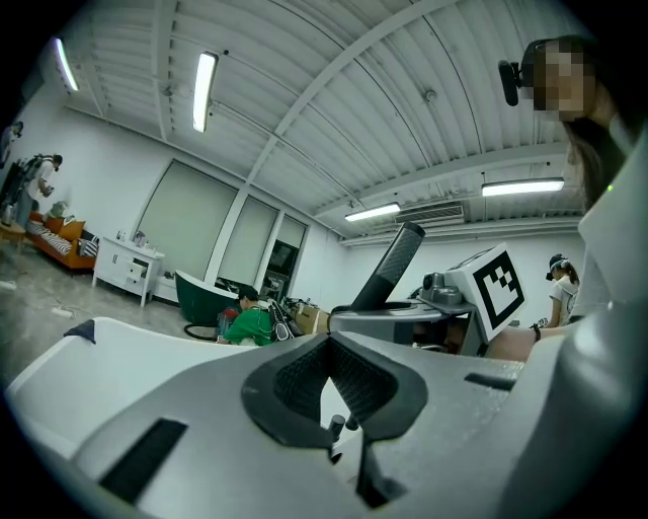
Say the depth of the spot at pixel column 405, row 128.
Estimated at 135.8 cm.
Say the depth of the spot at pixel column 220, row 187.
Estimated at 271.9 cm.
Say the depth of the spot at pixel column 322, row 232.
Estimated at 429.0 cm.
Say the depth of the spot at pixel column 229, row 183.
Estimated at 276.9 cm.
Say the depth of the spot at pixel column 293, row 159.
Estimated at 231.3 cm.
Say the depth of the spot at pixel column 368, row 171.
Estimated at 224.0 cm.
